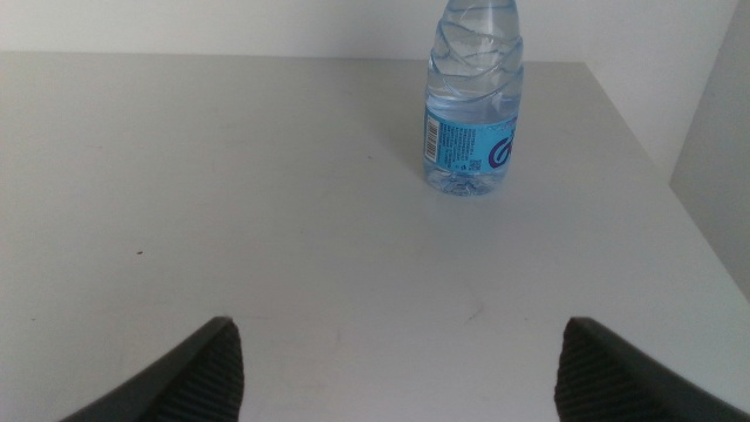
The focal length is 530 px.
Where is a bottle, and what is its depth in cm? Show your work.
Location: (475, 68)
Endpoints: (425, 91), (520, 101)
Span in the image = sqrt((520 - 425)^2 + (101 - 91)^2) = 96 px
Actual span: about 6.3 cm
Distance = focal length * actual span / span in the image = 530 * 6.3 / 96 = 34.8 cm
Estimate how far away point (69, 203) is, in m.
0.39
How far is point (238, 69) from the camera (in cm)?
59.3
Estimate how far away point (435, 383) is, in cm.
26.9
